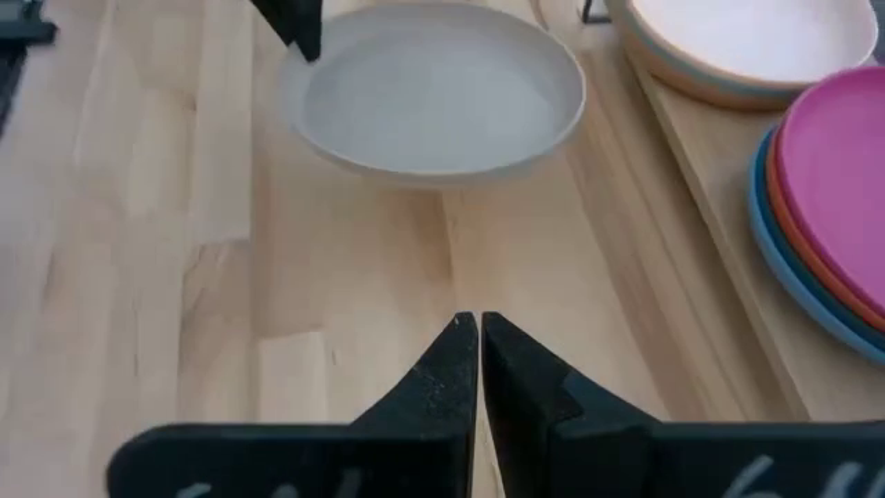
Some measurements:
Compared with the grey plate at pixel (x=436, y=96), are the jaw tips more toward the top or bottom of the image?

Bottom.

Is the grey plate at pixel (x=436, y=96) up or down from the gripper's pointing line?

Up.

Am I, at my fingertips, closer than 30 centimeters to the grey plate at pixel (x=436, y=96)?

Yes.

